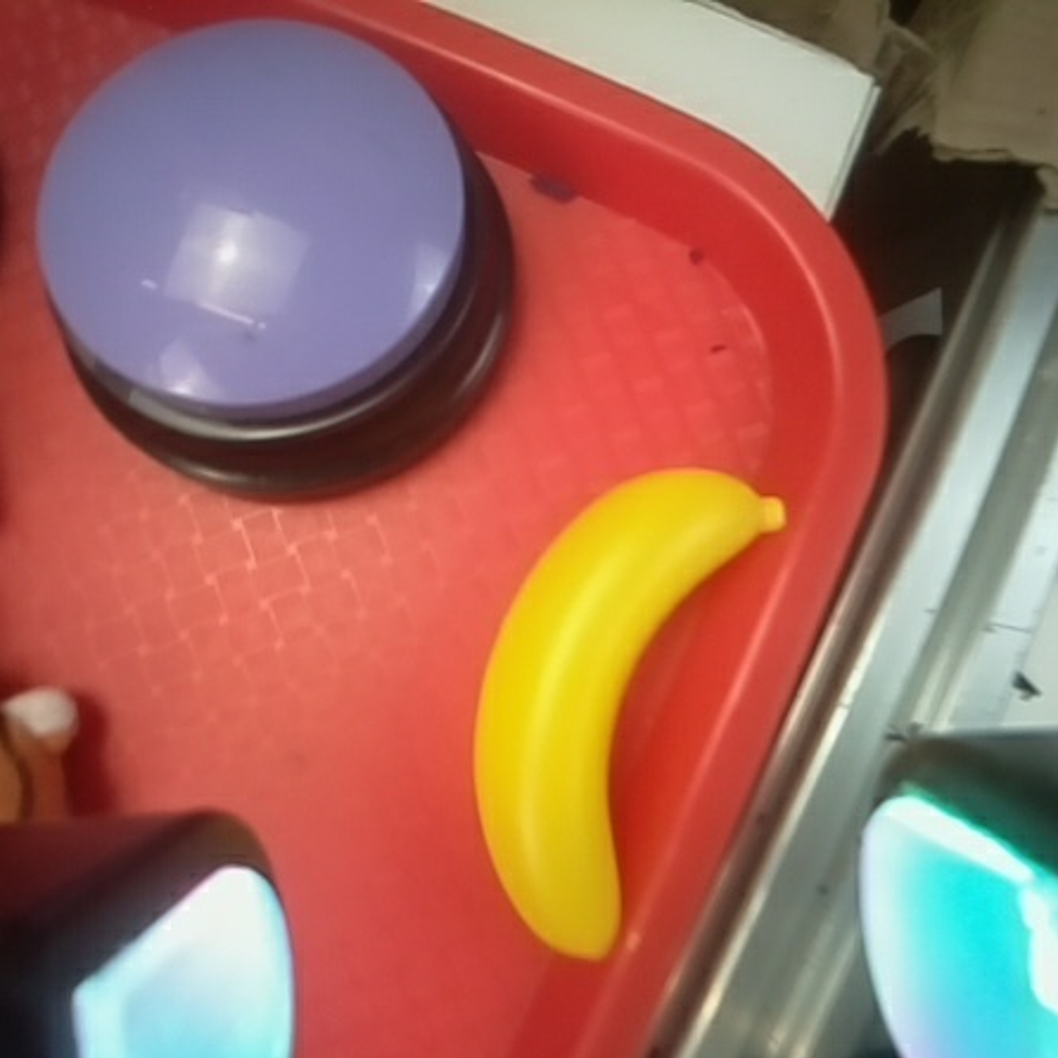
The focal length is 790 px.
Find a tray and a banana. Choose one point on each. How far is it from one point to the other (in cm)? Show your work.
Tray: pixel (342, 641), depth ~ 14.9 cm
Banana: pixel (582, 712), depth ~ 13.1 cm
Gap in the image plane ~ 4.7 cm
Depth gap = 14.9 - 13.1 = 1.8 cm
Distance = sqrt(gap in the image plane**2 + depth gap**2) = sqrt(4.7**2 + 1.8**2) = 5.0 cm
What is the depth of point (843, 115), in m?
0.173
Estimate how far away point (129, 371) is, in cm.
12.0
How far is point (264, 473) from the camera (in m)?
0.140
